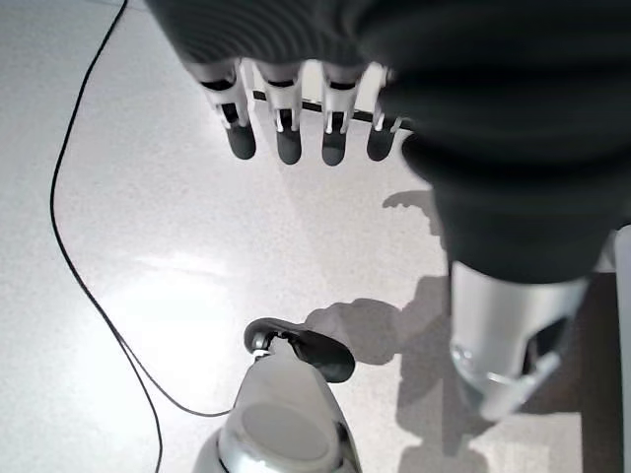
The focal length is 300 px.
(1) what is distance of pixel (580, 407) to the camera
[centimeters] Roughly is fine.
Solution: 54 cm.
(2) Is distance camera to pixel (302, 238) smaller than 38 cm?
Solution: No.
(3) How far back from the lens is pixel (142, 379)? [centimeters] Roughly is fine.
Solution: 50 cm.
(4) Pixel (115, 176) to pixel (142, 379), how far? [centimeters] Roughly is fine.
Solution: 37 cm.
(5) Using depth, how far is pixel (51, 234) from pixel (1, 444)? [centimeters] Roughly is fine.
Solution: 34 cm.
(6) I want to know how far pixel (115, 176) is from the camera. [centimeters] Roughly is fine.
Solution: 57 cm.
